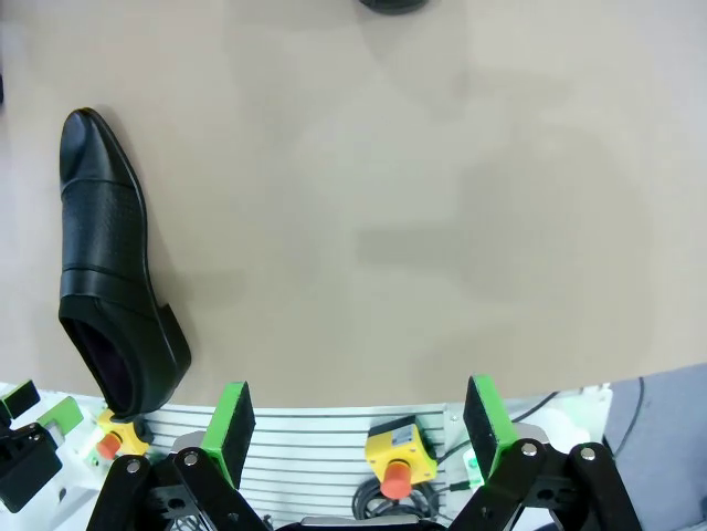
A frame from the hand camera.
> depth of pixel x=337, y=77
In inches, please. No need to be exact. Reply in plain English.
Relative to the camera, pixel x=337, y=77 sits at a depth of 10 inches.
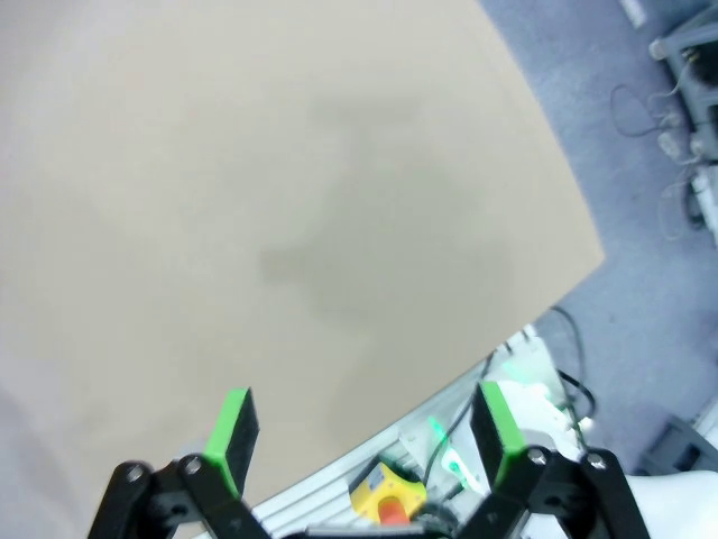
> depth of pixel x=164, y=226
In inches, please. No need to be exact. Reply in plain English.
Relative to the camera, pixel x=164, y=226 sits at a depth of 12 inches.
